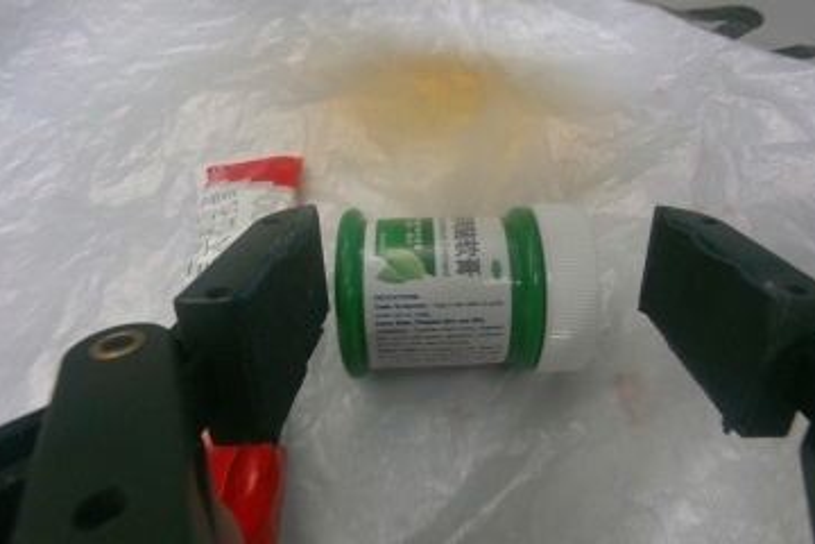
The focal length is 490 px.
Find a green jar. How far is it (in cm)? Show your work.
Location: (467, 289)
Opposite edges: (335, 292), (598, 286)
Size in the image = √((598 − 335)² + (292 − 286)²) = 263 px
True size ≈ 5.5 cm
Distance = focal length × true size / size in the image = 490 × 5.5 / 263 = 10.2 cm
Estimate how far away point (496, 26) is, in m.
0.211
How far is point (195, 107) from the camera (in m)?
0.170
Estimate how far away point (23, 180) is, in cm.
14.7
